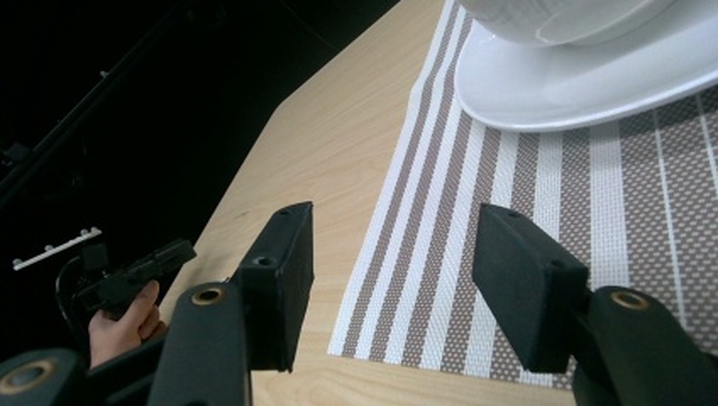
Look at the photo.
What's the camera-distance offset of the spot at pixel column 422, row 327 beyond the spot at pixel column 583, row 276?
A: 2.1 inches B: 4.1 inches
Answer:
B: 4.1 inches
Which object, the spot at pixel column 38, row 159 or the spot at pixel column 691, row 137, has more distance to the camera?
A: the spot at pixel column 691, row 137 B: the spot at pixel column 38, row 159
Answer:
B: the spot at pixel column 38, row 159
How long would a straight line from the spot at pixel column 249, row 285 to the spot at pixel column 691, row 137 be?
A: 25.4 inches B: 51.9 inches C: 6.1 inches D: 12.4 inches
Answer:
C: 6.1 inches
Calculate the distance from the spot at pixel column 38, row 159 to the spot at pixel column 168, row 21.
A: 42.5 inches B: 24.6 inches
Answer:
B: 24.6 inches
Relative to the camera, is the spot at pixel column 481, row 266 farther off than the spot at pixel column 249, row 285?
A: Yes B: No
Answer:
A: Yes
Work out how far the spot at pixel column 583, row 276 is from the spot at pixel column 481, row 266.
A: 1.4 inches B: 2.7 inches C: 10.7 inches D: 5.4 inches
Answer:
A: 1.4 inches
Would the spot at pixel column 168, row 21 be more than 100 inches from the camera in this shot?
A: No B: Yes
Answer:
A: No
